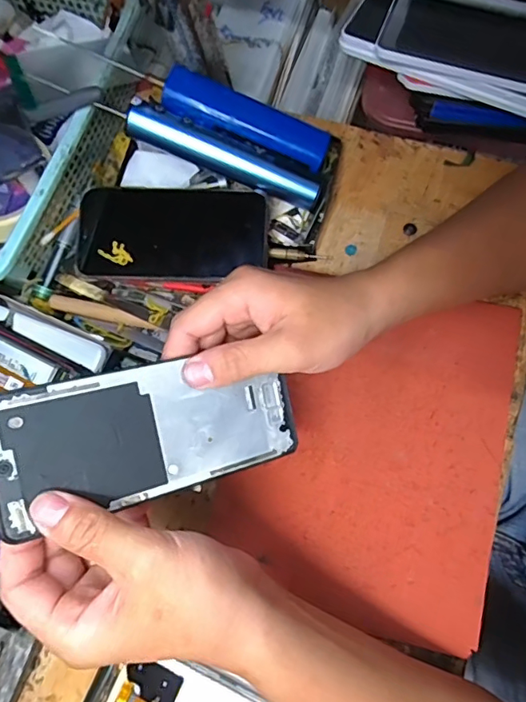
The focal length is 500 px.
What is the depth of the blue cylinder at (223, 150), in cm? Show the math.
Opposite edges: (126, 114), (319, 199)
Physical size parallel to the image plane ≈ 16.5 cm
Size in the image = √((319 − 126)² + (199 − 114)²) = 211 px
Distance = focal length × physical size ÷ size in the image = 500 × 16.5 ÷ 211 = 39.1 cm
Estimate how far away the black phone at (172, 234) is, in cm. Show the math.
Opposite edges: (78, 232), (266, 237)
Physical size parallel to the image plane ≈ 15.1 cm
Size in the image = √((266 − 78)² + (237 − 232)²) = 188 px
Distance = focal length × physical size ÷ size in the image = 500 × 15.1 ÷ 188 = 40.2 cm
